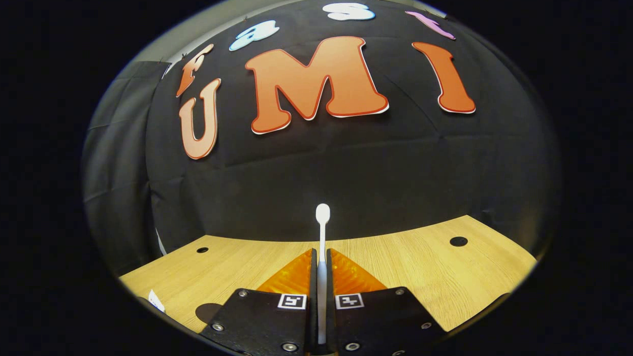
<question>What's the depth to the spot at pixel 425,173?</question>
<answer>Around 34.7 centimeters</answer>
<question>Need the farther of the spot at pixel 304,214 and the spot at pixel 342,81 from the camera.</question>
<answer>The spot at pixel 304,214</answer>
<question>How much distance separates the camera from the spot at pixel 196,248?</question>
<answer>Around 45.5 centimeters</answer>
<question>please estimate depth for the spot at pixel 439,149</question>
<answer>Around 32.0 centimeters</answer>
<question>From where this photo was taken, how far away is the spot at pixel 437,225?</question>
<answer>Around 37.6 centimeters</answer>
<question>Estimate the distance between the camera and the spot at pixel 364,104.</question>
<answer>Around 32.7 centimeters</answer>
<question>What is the distance between the spot at pixel 304,214 and the spot at pixel 342,81, measured point to point?</question>
<answer>Around 40.9 centimeters</answer>
